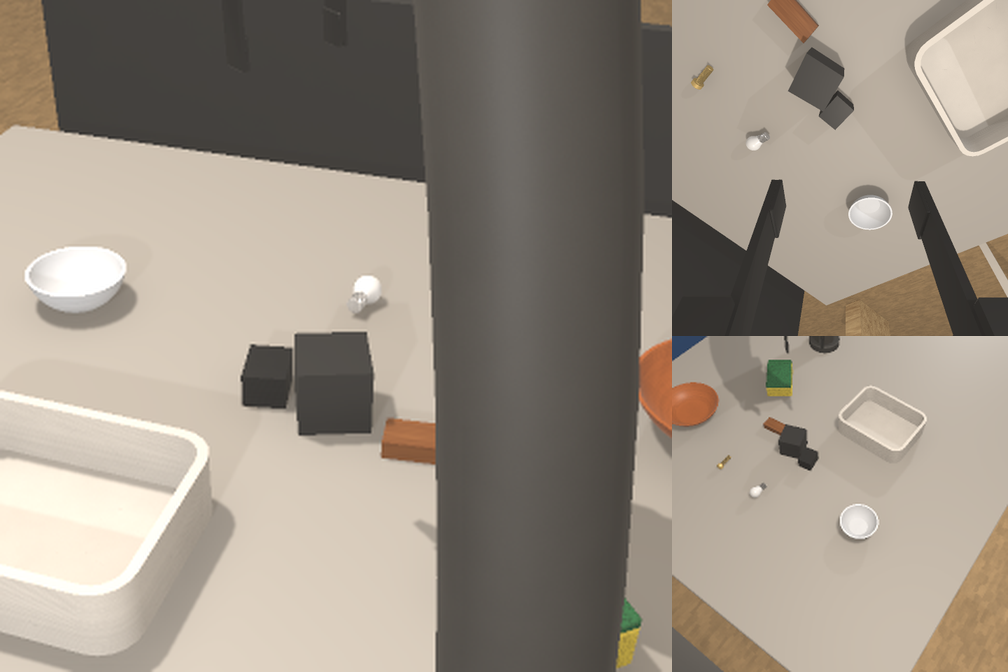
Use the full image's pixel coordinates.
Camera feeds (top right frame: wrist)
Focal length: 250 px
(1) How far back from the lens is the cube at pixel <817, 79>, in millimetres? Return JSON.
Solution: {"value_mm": 312}
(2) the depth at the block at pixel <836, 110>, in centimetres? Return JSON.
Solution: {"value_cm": 36.0}
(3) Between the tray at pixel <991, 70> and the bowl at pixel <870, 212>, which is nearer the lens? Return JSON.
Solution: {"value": "tray"}
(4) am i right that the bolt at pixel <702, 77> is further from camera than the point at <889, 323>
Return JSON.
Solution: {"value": false}
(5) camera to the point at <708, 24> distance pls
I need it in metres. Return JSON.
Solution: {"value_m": 0.328}
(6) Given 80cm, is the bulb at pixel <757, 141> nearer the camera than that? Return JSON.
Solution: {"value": true}
